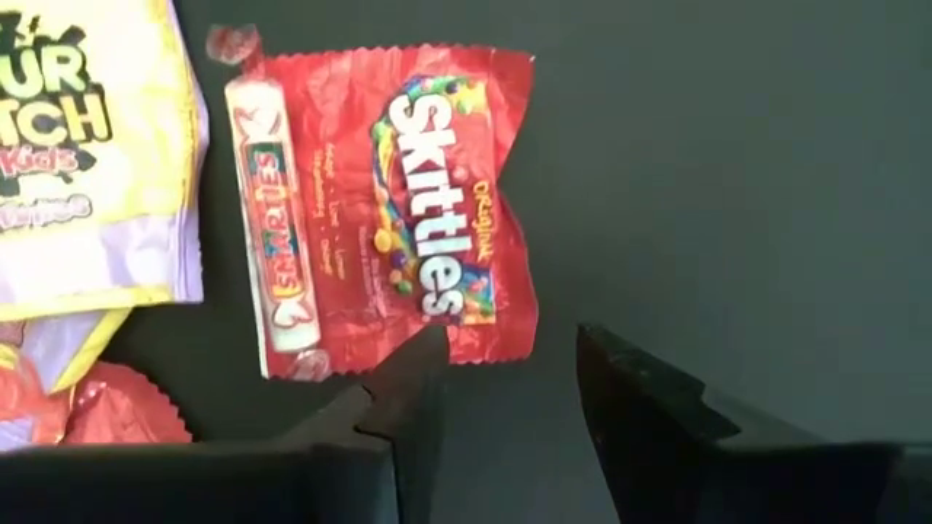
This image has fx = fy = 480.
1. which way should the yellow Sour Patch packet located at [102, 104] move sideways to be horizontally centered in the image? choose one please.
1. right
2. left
1.
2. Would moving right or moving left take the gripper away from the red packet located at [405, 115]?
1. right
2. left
1.
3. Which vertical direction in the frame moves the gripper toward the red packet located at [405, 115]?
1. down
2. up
2.
